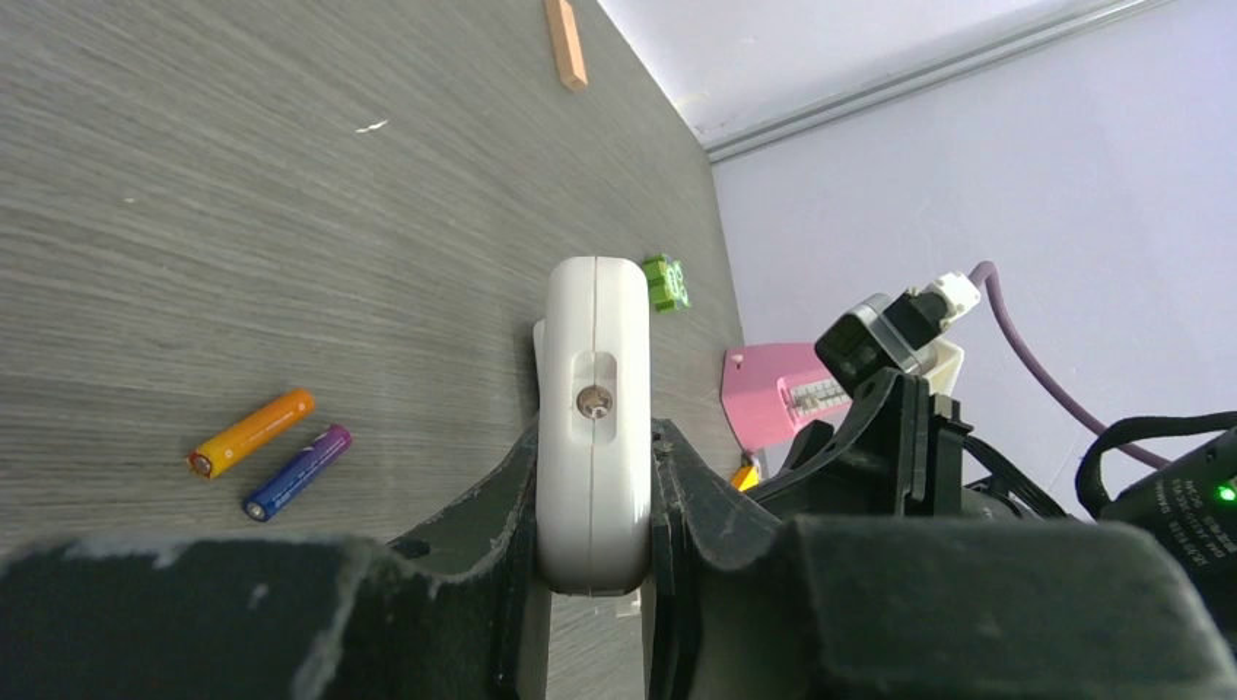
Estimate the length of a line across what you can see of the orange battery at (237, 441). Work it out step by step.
Physical size ≈ 4.3 cm
Endpoints: (194, 470), (310, 393)
Size in the image = √((310 − 194)² + (470 − 393)²) = 139 px
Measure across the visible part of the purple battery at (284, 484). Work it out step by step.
Physical size ≈ 4.4 cm
Endpoints: (250, 515), (348, 430)
Size in the image = √((348 − 250)² + (515 − 430)²) = 130 px
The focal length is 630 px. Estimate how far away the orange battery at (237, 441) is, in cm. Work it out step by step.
Distance from the camera = focal length × physical size ÷ size in the image = 630 × 4.3 ÷ 139 = 19.5 cm
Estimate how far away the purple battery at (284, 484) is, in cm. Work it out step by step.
Distance from the camera = focal length × physical size ÷ size in the image = 630 × 4.4 ÷ 130 = 21.3 cm
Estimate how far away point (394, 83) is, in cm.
32.2
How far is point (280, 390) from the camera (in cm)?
22.3
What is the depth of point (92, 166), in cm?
18.5
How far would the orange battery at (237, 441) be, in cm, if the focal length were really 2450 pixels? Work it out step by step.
Distance from the camera = focal length × physical size ÷ size in the image = 2450 × 4.3 ÷ 139 = 75.8 cm
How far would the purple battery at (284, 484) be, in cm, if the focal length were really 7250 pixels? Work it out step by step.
Distance from the camera = focal length × physical size ÷ size in the image = 7250 × 4.4 ÷ 130 = 245.4 cm
